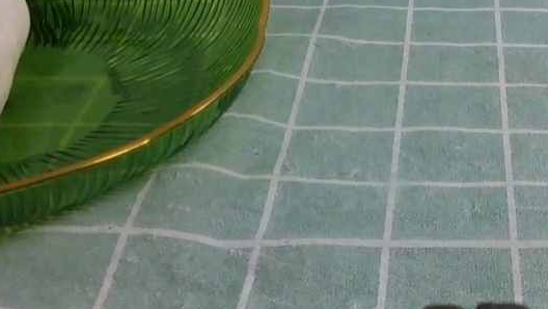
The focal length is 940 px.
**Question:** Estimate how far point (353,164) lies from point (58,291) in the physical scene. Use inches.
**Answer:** They're about 4.8 in apart.

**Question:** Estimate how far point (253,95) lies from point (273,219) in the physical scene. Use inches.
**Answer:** They're about 3.7 in apart.

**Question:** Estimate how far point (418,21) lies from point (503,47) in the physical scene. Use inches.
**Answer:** They're about 2.0 in apart.

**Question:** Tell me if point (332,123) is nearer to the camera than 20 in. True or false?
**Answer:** true

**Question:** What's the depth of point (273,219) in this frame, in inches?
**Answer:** Roughly 14.5 in.

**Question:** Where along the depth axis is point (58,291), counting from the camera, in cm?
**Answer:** Depth: 34.6 cm.

